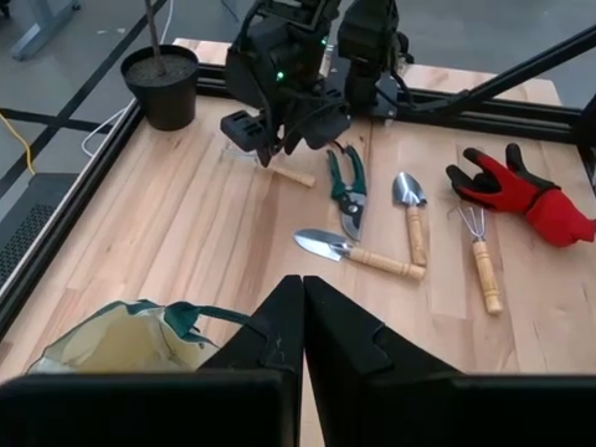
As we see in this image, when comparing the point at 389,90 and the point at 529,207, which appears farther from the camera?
the point at 389,90

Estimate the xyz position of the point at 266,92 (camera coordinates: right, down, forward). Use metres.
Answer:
(-0.034, -0.136, 0.417)

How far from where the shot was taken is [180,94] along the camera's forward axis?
2.017 feet

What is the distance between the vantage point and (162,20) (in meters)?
2.60

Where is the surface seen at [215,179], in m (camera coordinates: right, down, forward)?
(-0.126, -0.067, 0.603)

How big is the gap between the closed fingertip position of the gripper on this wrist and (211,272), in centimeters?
41.3

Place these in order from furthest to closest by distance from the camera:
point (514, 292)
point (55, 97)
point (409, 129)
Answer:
1. point (55, 97)
2. point (409, 129)
3. point (514, 292)

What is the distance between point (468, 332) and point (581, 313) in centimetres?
14.5

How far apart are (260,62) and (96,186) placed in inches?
13.30

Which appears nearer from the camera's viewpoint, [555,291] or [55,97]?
[555,291]

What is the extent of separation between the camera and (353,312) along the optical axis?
8.1 centimetres

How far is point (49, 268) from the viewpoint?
49.1 centimetres

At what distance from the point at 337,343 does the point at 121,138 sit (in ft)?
2.15

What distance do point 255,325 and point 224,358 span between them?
1.2 centimetres

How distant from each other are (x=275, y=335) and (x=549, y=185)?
58.7 cm

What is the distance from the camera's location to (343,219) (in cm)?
56.2

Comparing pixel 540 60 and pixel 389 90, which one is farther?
pixel 389 90

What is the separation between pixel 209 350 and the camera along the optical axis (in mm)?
320

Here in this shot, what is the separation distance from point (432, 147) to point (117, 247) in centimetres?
50.9

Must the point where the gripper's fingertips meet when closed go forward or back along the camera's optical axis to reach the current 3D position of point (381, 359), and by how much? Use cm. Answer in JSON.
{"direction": "back", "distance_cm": 4.7}

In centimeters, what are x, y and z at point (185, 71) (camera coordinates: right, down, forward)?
(-17.9, -24.1, 62.4)

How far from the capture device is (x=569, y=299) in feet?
1.69

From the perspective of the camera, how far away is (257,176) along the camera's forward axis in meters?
0.61

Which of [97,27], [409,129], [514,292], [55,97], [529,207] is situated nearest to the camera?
[514,292]

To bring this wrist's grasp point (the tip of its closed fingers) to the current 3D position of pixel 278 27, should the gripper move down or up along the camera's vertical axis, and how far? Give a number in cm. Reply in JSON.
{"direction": "up", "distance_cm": 20.9}

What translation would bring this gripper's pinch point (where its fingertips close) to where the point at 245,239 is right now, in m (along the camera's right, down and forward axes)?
(-0.074, 0.001, 0.429)

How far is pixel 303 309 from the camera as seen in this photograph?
84 mm
